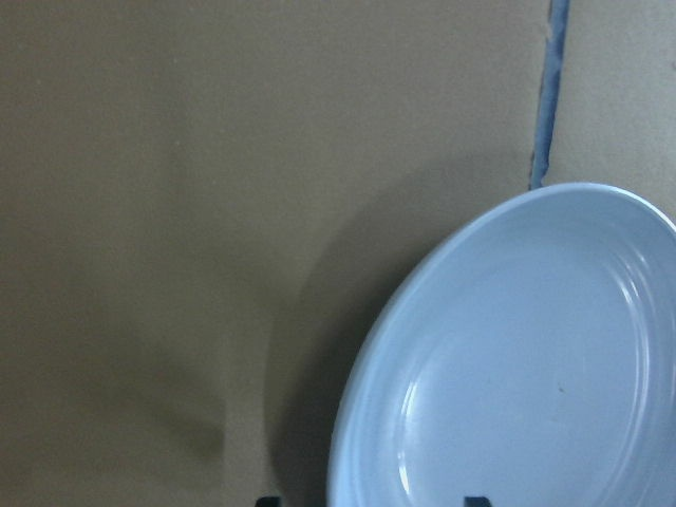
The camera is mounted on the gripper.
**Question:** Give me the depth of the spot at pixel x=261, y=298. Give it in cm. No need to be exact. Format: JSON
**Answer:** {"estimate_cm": 16}

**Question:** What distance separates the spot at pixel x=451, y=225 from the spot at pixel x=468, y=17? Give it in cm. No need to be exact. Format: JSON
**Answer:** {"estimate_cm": 8}

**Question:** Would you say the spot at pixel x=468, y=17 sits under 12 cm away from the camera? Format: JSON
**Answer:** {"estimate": false}

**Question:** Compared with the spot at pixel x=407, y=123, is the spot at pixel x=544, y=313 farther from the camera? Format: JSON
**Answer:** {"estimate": true}

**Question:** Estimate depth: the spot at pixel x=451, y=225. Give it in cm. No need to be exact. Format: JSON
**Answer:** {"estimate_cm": 19}

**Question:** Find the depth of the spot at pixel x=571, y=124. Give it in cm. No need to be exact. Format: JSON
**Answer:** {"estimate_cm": 21}

